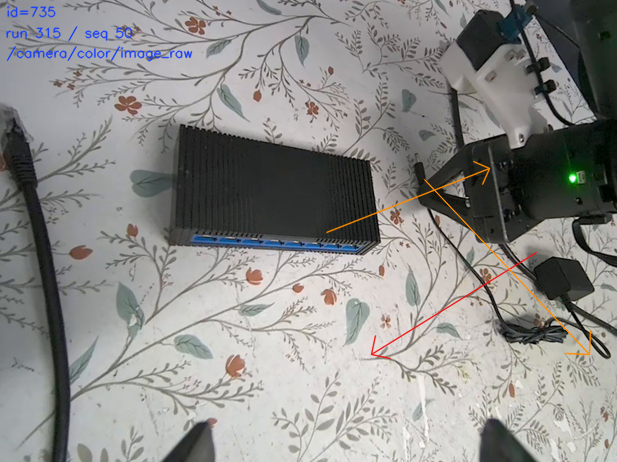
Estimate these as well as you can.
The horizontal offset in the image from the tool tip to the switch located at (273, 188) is 5 centimetres to the left.
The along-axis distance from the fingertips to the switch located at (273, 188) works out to 17 centimetres.
